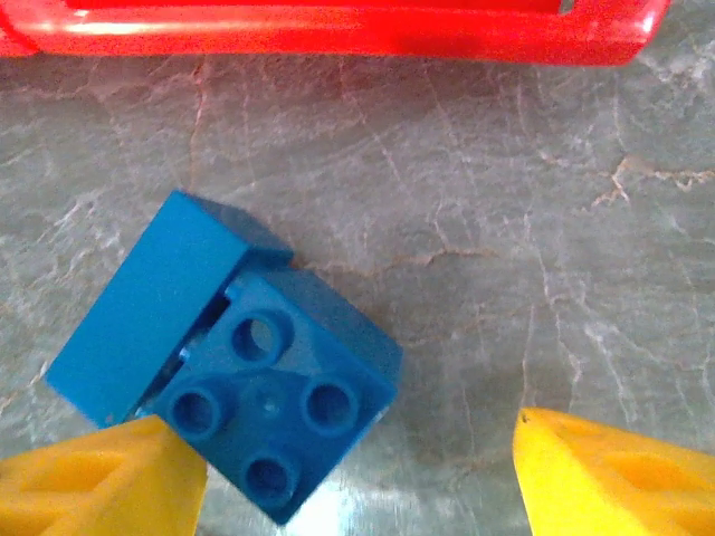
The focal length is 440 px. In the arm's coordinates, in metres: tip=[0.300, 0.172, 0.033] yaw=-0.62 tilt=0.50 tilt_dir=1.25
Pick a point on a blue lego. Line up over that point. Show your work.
Blue lego: pixel (225, 341)
Spot straight below the gripper: (363, 428)
Error right in the image ≈ -0.020 m
Error up in the image ≈ 0.023 m
Image right, in the arm's axes = (cos(yaw), sin(yaw)) = (cos(-0.62), sin(-0.62)) = (0.814, -0.581)
Image up, in the arm's axes = (-sin(yaw), cos(yaw)) = (0.581, 0.814)
Move = error right · image right + error up · image up = -0.020 · (0.814, -0.581) + 0.023 · (0.581, 0.814) = (-0.003, 0.030) m
New position = tip + move = (0.300, 0.172) + (-0.003, 0.030) = (0.297, 0.202) m
Length of the move = √((-0.003)² + 0.030²) = 0.030 m
Lined up before moving (within 0.02 m)? 0.030 ≥ 0.02, so no
